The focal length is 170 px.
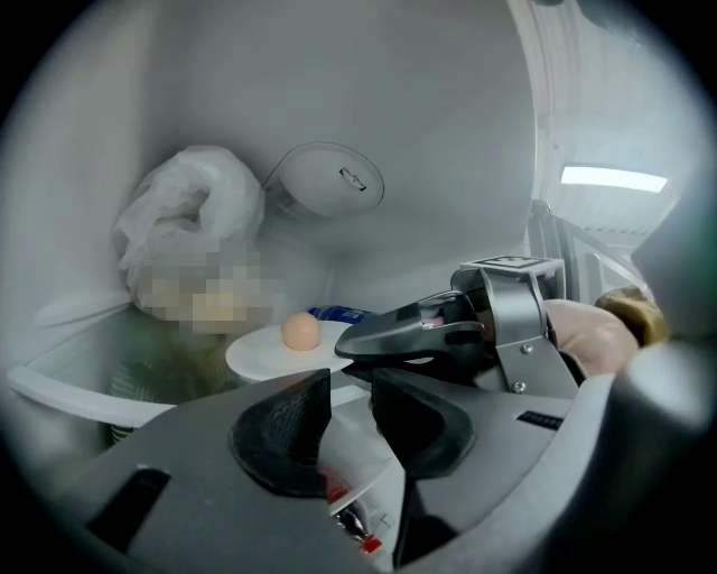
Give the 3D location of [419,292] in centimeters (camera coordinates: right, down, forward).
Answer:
(11.2, 0.9, 29.5)

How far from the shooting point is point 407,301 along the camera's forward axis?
30.7 centimetres

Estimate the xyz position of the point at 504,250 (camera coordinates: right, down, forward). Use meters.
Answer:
(0.232, -0.058, 0.214)

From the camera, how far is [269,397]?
0.059 meters

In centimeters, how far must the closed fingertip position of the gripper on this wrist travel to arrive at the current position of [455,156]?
18.5

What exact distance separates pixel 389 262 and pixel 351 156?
0.235 meters

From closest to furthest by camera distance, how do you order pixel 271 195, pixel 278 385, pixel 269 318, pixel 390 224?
pixel 278 385 → pixel 271 195 → pixel 390 224 → pixel 269 318

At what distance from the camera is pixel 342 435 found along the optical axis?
318 mm

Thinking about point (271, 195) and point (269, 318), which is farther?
point (269, 318)

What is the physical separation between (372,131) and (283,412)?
7.49 inches

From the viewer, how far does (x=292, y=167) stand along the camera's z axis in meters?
0.155

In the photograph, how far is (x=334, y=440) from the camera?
31.9 centimetres

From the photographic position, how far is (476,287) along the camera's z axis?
10.3 centimetres

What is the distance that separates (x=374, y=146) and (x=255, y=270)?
0.758ft

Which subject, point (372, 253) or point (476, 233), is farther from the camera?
point (372, 253)

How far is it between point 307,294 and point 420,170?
0.343 m

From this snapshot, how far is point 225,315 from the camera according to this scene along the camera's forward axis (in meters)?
0.193

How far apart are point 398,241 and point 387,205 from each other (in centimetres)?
10.4

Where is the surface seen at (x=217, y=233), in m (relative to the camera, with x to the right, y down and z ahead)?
(-0.125, -0.048, 0.123)

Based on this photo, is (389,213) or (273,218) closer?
(389,213)

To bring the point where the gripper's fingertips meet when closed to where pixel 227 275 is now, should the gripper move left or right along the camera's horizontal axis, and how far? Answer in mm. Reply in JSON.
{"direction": "left", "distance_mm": 177}

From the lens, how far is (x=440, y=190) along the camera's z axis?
159 mm

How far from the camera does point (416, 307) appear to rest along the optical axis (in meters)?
0.115

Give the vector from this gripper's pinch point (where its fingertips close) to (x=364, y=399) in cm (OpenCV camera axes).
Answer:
(0.7, 18.4, 20.8)

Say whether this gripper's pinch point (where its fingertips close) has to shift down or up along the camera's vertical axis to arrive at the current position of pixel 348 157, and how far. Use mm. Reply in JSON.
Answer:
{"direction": "up", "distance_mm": 176}

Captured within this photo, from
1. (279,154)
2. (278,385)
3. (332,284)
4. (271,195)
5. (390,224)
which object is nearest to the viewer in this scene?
(278,385)

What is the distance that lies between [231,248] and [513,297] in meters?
0.241
